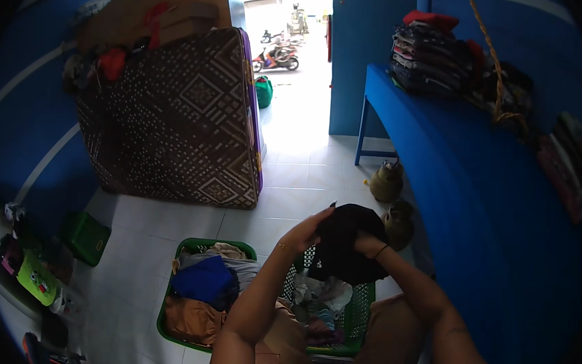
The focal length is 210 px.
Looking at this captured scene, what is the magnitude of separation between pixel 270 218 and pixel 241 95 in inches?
32.59

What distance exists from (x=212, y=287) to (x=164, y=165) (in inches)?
40.13

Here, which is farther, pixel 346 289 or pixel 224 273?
pixel 346 289

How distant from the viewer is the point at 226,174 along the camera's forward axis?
1.300 metres

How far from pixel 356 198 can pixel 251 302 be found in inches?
51.38

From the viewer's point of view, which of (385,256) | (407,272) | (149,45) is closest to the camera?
(407,272)

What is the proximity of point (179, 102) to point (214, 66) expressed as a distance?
0.332 meters

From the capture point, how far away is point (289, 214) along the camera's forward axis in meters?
1.446

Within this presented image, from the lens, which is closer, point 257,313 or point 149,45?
point 257,313

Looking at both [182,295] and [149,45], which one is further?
[149,45]

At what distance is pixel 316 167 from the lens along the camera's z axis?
1769 mm

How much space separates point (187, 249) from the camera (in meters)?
0.970

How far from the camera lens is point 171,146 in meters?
1.258

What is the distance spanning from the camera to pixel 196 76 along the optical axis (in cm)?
100.1

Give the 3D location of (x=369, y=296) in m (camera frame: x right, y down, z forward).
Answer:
(0.342, 0.508, 0.780)

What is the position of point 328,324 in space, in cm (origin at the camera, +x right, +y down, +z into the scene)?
(18.6, 71.0, 85.9)

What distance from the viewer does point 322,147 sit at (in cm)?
200.2

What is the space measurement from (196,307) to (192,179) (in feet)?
2.977

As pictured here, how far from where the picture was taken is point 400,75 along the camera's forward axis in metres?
0.787

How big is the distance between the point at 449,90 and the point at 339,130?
1292 millimetres

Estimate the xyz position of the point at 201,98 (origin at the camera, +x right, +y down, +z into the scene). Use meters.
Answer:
(-0.514, -0.474, 1.062)

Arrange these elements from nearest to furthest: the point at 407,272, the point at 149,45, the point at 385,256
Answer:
the point at 407,272 < the point at 385,256 < the point at 149,45

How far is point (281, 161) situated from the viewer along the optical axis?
1.863 m
